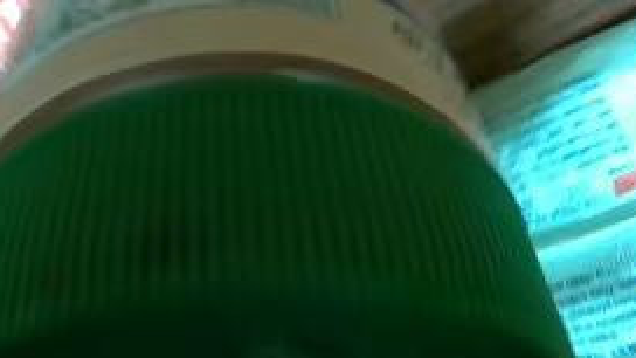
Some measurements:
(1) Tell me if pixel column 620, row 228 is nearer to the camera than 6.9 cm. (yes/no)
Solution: no
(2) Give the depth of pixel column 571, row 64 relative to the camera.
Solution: The depth is 14.1 cm.
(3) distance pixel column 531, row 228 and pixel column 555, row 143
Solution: The distance is about 1.6 cm.
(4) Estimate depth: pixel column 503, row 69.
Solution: About 15.7 cm from the camera.
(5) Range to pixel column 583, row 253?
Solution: Its depth is about 14.5 cm.
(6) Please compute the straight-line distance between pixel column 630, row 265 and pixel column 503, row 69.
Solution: Around 4.5 cm, point to point.
